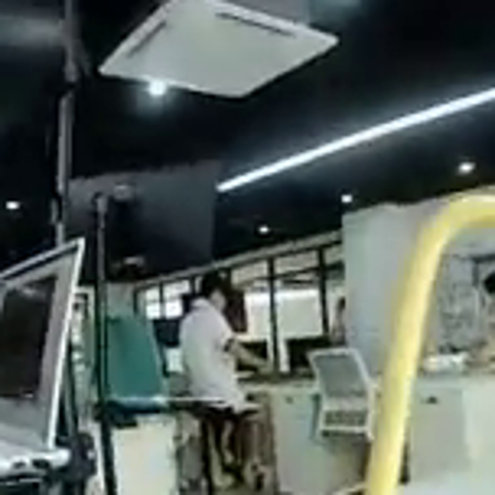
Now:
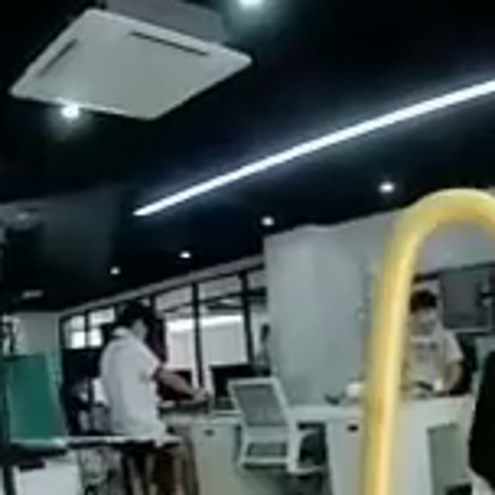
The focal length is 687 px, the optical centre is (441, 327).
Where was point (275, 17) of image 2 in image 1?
[359, 1]
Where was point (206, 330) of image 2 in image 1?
[282, 304]
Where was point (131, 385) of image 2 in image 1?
[209, 354]
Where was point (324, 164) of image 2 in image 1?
[404, 144]
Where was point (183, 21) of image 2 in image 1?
[270, 3]
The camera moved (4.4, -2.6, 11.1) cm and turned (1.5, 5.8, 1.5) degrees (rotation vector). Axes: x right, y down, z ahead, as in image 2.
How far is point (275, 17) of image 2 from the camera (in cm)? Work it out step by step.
In image 1: (359, 1)
Lens distortion: too large to triangulate
Depth ≈ 331.3 cm
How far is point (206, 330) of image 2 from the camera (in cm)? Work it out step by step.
In image 1: (282, 304)
Lens distortion: too large to triangulate
Depth ≈ 589.7 cm
